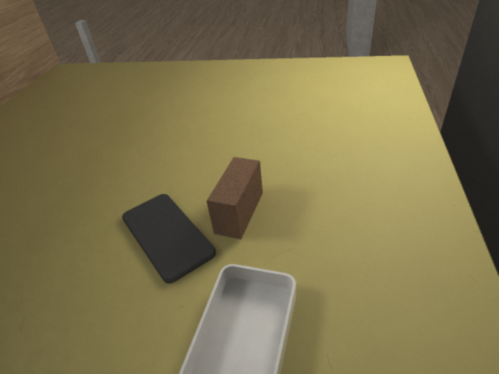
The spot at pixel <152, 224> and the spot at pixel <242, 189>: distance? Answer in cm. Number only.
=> 13.7
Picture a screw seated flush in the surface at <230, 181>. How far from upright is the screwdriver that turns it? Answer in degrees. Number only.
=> 0
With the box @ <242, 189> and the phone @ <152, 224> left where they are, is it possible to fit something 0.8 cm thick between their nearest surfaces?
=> Yes.
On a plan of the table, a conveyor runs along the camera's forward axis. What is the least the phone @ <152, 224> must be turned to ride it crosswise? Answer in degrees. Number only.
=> 54
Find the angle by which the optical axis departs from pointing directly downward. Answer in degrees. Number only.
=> 49
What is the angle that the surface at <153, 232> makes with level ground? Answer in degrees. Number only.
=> 0
